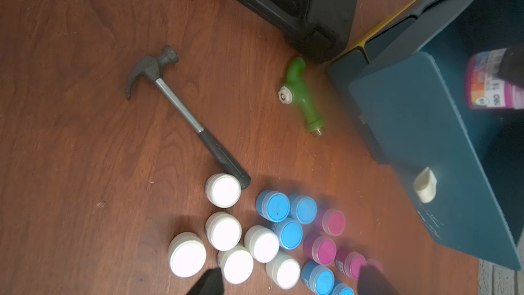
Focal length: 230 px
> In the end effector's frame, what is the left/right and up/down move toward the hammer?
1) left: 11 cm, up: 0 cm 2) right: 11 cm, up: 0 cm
1)
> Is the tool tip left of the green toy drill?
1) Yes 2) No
1)
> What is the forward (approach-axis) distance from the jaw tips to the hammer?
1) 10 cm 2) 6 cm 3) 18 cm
3)
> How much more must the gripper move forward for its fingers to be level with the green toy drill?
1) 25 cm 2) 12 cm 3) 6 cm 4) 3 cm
1)
